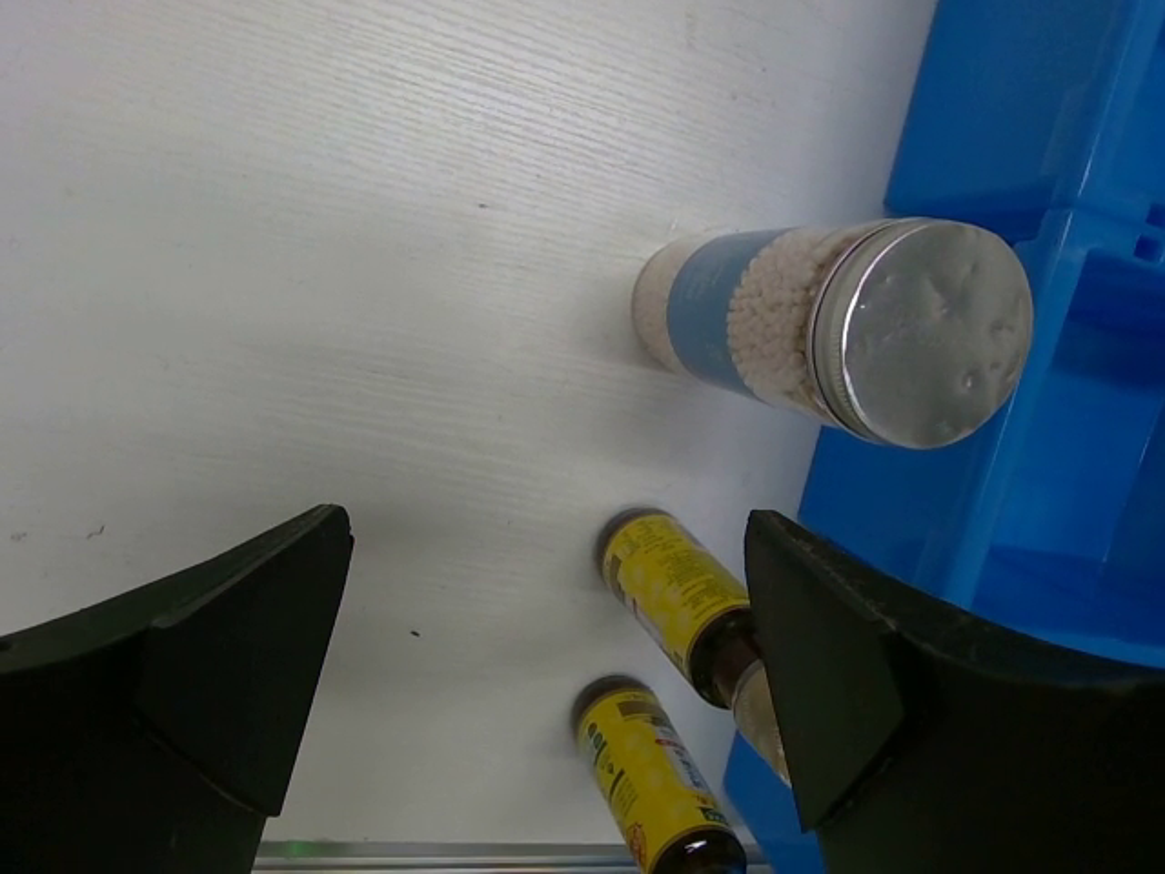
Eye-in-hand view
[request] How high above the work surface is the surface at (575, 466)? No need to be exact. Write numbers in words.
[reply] zero inches
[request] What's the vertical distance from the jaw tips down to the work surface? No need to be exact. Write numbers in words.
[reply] six inches
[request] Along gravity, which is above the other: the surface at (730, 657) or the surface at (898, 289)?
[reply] the surface at (898, 289)
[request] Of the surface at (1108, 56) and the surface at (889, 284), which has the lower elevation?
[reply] the surface at (1108, 56)
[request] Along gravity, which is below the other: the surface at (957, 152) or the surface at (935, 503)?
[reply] the surface at (957, 152)
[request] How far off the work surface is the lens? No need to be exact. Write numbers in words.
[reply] twelve inches
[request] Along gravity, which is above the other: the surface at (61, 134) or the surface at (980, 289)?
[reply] the surface at (980, 289)
